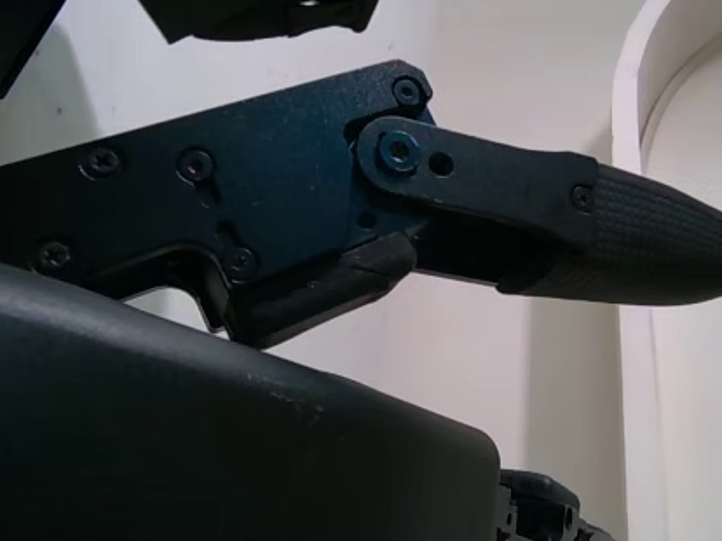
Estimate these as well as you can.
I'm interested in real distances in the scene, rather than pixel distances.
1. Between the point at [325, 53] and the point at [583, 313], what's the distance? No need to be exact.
554 mm.
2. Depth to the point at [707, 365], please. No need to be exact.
808 mm.
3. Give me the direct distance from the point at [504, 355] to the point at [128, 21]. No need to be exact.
718 mm.
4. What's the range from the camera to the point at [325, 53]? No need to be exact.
594 mm.
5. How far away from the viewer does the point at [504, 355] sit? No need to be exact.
953 mm.
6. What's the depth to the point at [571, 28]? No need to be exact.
1201 mm.
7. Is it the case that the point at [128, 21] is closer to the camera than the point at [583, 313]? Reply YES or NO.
YES.
